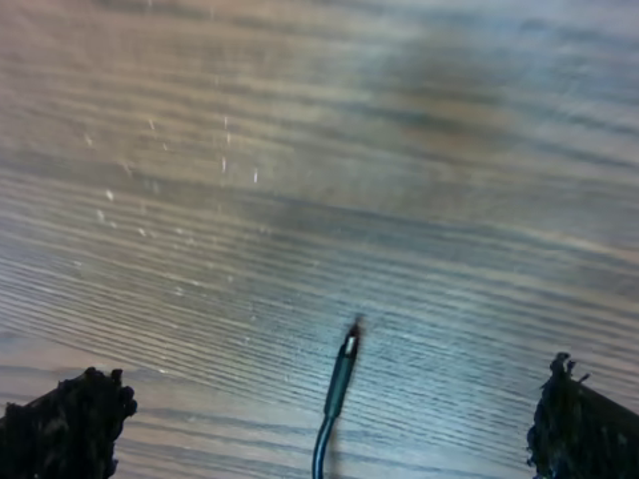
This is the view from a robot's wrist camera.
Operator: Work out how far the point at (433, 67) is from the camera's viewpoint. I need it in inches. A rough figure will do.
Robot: about 5 in
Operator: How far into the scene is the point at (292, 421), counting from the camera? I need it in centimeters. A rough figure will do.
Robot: about 18 cm
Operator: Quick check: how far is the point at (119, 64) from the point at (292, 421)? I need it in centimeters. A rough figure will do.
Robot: about 15 cm
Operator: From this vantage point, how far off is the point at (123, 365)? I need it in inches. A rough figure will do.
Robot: about 8 in
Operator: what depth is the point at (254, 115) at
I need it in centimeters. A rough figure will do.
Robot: about 15 cm
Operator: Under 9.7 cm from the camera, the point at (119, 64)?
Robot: nope
